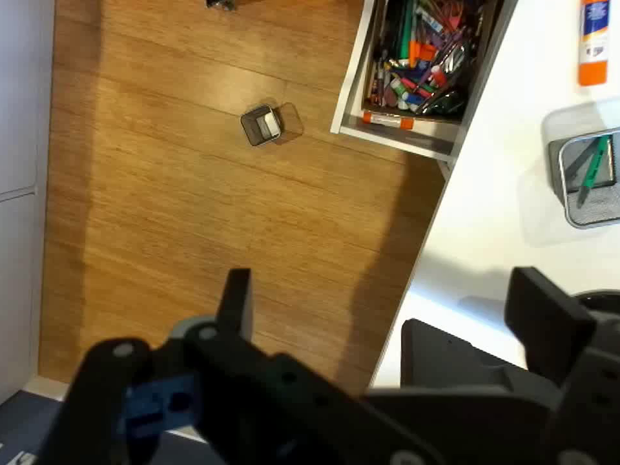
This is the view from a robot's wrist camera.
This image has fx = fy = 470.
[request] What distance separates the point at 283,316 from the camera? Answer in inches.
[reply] approximately 63.4 in
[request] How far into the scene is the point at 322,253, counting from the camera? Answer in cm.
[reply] approximately 151.5 cm
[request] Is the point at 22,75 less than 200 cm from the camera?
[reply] yes
